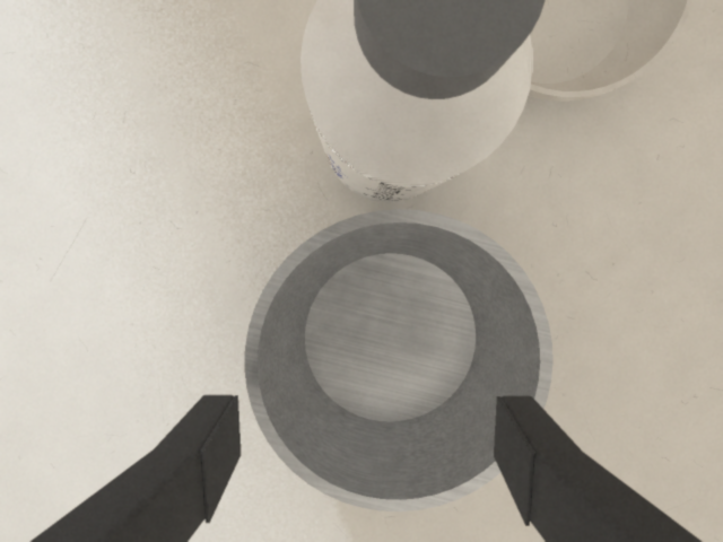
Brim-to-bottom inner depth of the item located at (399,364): 3.9 cm
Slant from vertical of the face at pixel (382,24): 90 deg
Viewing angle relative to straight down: 5 deg
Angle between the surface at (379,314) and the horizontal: 0 deg
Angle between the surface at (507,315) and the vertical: 18 deg
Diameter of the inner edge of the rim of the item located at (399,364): 9.7 cm
